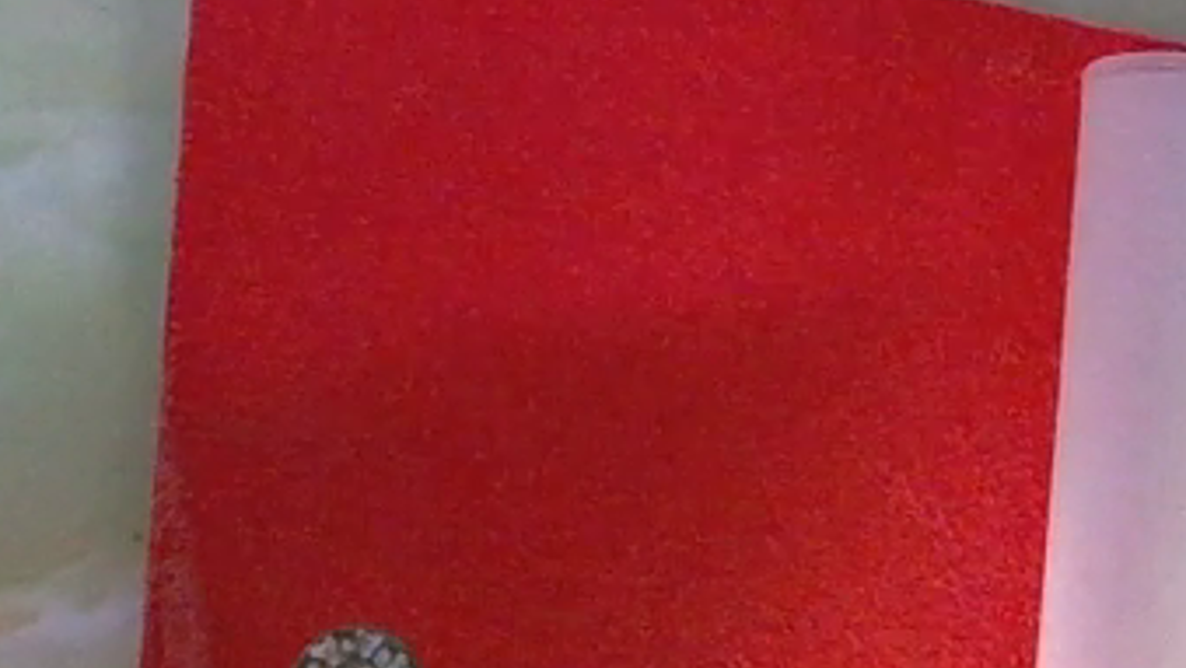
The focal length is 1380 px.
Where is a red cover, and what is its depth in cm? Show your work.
Location: (613, 320)
Opposite edges: (159, 492), (1032, 612)
Size in pixels = sqrt((1032 - 159)^2 + (612 - 492)^2) = 881 px
Real size ≈ 6.5 cm
Depth = focal length * real size / size in pixels = 1380 * 6.5 / 881 = 10.2 cm
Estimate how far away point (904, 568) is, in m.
0.10
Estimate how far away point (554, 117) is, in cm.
10.2
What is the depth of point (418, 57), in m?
0.10
